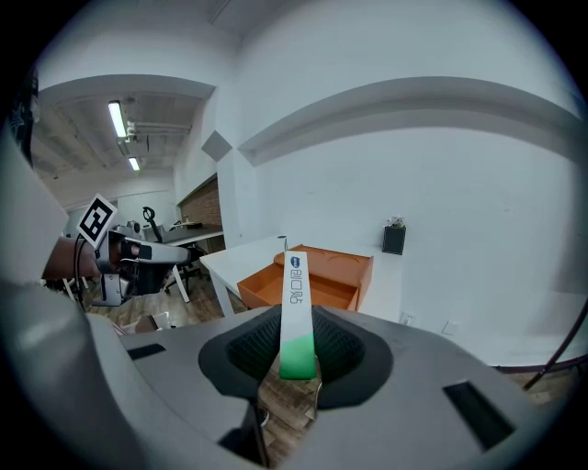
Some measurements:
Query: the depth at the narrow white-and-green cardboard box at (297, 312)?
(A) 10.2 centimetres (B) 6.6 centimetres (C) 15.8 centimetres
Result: (A) 10.2 centimetres
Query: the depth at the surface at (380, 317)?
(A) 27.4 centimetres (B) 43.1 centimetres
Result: (A) 27.4 centimetres
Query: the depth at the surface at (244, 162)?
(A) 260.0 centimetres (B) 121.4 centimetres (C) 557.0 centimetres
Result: (B) 121.4 centimetres
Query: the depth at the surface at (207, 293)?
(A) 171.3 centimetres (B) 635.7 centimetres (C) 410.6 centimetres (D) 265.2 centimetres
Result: (A) 171.3 centimetres
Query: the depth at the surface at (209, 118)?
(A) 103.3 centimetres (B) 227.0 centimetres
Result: (A) 103.3 centimetres
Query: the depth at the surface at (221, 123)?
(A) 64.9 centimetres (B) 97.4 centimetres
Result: (B) 97.4 centimetres
